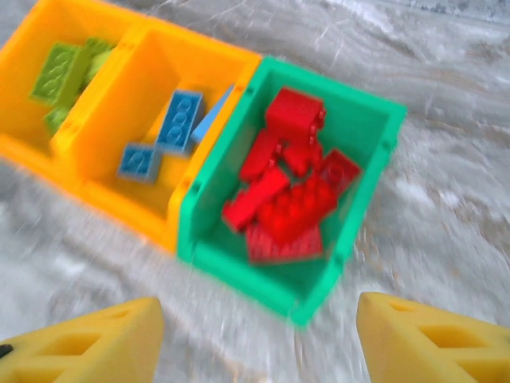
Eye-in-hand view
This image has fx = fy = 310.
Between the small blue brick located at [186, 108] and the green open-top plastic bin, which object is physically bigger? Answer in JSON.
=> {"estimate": "green open-top plastic bin"}
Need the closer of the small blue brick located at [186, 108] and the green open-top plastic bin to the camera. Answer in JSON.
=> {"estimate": "green open-top plastic bin"}
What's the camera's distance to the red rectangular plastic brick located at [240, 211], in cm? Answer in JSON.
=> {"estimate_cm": 26.6}
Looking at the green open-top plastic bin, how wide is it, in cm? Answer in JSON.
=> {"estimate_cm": 12.0}
